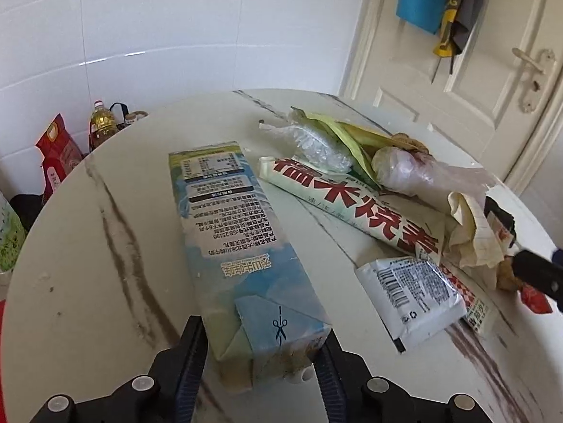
Question: Point to the round marble tabletop.
Answer: (74, 301)

Question: Is there a blue-and-green milk carton in view?
Answer: Yes.

